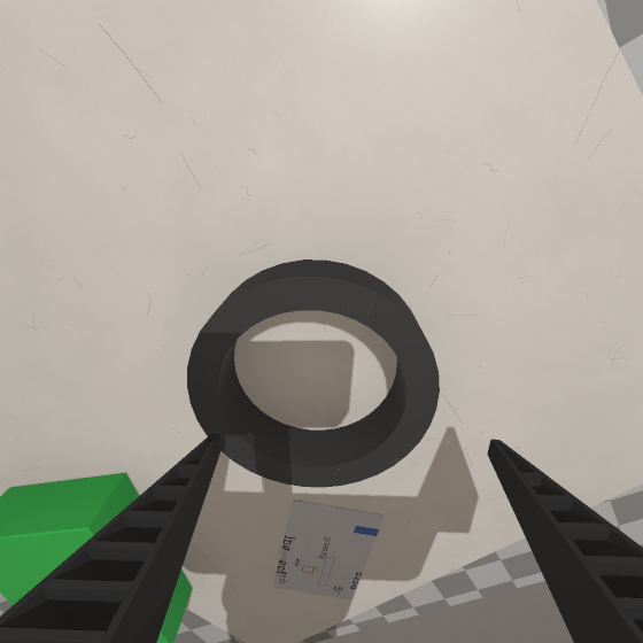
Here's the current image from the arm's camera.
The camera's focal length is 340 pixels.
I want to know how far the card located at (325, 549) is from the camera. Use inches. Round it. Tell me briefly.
Somewhere near 8 inches.
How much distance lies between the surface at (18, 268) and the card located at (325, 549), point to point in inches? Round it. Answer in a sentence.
I'd say 9 inches.
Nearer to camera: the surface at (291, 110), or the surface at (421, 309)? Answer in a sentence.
That would be the surface at (291, 110).
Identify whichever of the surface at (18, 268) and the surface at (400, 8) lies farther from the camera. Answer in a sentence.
The surface at (18, 268) lies farther out.
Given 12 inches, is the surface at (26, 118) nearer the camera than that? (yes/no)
yes
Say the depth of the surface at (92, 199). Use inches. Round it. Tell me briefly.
Maybe 5 inches.
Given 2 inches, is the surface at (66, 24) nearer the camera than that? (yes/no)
no
